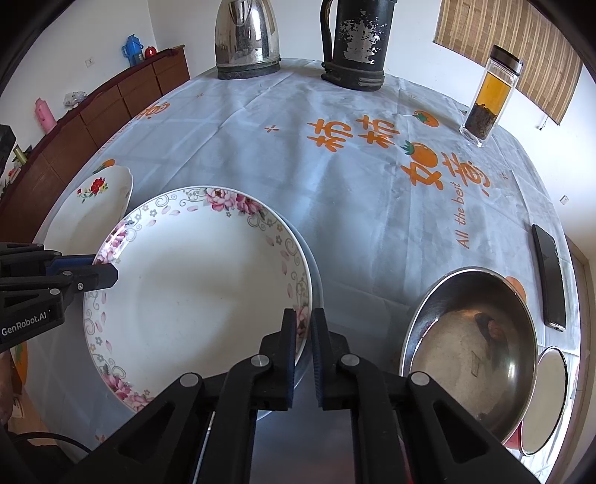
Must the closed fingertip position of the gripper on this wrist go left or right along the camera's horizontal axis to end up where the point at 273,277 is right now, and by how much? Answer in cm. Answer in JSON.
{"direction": "left", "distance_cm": 1.9}

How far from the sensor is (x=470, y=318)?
128 millimetres

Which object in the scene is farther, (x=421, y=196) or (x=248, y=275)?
(x=421, y=196)

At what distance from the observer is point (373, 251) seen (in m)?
0.189

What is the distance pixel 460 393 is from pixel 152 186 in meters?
0.373

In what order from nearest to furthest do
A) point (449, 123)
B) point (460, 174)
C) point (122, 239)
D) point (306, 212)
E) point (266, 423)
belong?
point (266, 423)
point (122, 239)
point (306, 212)
point (460, 174)
point (449, 123)

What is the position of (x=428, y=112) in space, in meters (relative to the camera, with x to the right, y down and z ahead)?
(0.259, -0.289, 0.340)

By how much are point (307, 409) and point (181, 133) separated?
0.377m

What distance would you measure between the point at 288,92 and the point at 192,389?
0.443 meters

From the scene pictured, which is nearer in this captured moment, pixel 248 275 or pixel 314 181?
pixel 248 275

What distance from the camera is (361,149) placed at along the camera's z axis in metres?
0.256

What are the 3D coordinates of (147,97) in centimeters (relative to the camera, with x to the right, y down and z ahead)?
(-136.6, -142.2, 132.3)

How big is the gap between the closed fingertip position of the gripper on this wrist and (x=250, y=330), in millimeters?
37

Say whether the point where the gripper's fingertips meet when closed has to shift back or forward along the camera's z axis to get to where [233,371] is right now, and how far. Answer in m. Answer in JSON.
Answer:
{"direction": "back", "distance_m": 0.062}

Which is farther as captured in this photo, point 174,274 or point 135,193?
point 135,193

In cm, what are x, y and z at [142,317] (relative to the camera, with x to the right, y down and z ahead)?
(-12.2, 4.8, 14.2)

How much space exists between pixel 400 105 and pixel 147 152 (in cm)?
45.2

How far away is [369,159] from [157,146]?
305 millimetres

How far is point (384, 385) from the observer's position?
0.198 feet

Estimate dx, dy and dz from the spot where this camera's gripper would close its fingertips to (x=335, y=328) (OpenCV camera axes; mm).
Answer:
(24, 16, 30)

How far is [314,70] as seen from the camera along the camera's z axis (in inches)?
16.53

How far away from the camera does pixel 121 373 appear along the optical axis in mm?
107

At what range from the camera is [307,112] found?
0.298 m

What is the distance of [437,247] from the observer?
19.2cm

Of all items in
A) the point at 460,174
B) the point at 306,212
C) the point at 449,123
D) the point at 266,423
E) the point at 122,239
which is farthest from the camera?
the point at 449,123

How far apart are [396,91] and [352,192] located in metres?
0.389

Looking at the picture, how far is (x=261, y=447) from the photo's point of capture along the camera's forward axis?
0.115 metres
